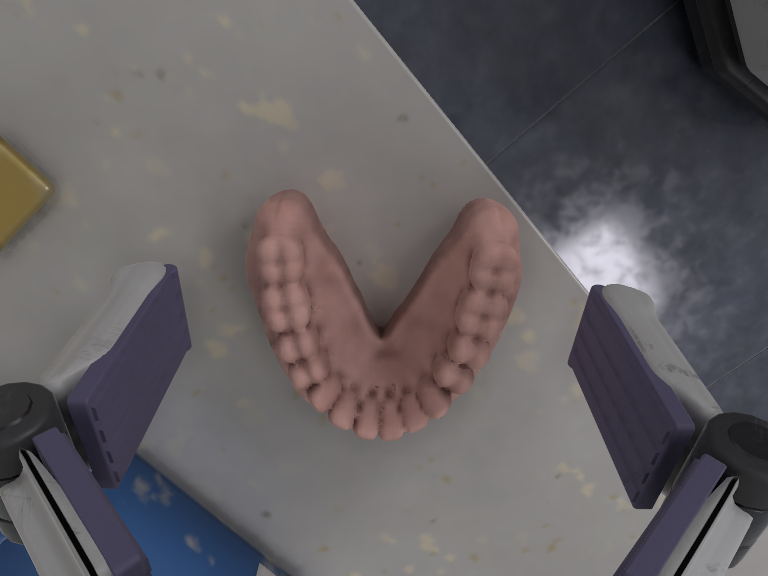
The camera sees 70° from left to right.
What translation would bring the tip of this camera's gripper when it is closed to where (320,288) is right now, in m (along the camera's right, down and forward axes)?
(-0.016, -0.006, 0.008)

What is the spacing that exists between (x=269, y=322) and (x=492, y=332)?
55 millimetres

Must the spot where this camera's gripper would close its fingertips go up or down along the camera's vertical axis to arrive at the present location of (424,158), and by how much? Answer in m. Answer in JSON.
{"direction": "up", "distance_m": 0.041}

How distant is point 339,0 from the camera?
0.440 ft

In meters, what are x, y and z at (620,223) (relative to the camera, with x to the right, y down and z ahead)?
(0.395, -0.108, 0.923)

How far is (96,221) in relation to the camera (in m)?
0.15

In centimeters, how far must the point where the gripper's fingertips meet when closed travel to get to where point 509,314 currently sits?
3.7

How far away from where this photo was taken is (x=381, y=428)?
0.469 ft

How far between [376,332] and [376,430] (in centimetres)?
2.7

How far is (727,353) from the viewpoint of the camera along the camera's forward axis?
3.310 feet

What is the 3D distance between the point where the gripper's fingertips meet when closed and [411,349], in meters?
0.02

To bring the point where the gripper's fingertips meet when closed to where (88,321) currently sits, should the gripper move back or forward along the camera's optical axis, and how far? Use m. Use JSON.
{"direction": "back", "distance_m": 0.027}

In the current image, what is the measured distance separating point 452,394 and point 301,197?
0.226ft

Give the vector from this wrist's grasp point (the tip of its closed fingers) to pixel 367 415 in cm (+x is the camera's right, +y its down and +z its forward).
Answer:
(-0.4, 2.7, 0.8)

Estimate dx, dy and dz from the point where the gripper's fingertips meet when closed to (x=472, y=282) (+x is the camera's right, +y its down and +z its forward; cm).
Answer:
(2.2, -0.8, -0.3)

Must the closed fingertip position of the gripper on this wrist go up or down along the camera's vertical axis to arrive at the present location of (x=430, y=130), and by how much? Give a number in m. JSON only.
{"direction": "up", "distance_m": 0.048}

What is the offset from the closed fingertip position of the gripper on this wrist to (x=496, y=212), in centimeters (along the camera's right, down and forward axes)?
(2.8, -2.5, -0.1)

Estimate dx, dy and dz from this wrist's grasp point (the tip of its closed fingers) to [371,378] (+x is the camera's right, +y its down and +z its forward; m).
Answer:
(-0.003, 0.019, 0.015)

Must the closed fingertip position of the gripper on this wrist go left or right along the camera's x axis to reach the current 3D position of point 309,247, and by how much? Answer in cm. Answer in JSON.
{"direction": "left", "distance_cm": 1.8}

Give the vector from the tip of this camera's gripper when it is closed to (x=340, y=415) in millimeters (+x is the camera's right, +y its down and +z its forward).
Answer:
(-11, 26, 5)
